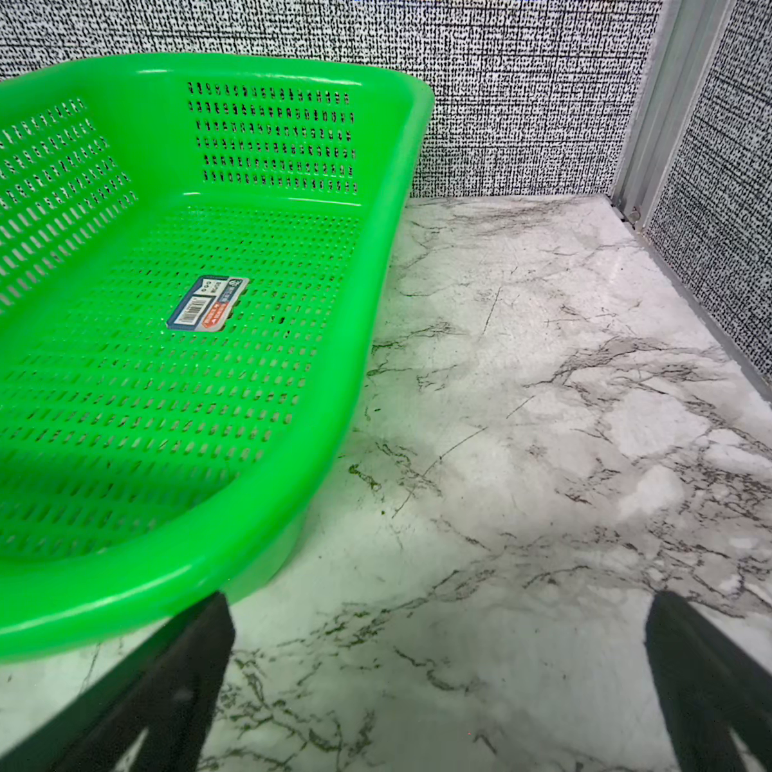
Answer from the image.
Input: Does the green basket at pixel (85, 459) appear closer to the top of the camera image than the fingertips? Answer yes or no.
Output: yes
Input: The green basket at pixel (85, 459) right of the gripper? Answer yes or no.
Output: no
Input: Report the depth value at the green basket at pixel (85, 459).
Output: about 8.0 inches
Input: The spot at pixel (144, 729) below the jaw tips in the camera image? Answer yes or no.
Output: yes
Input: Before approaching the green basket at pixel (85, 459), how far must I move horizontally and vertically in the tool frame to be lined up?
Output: left by 6.6 inches; down by 1.4 inches
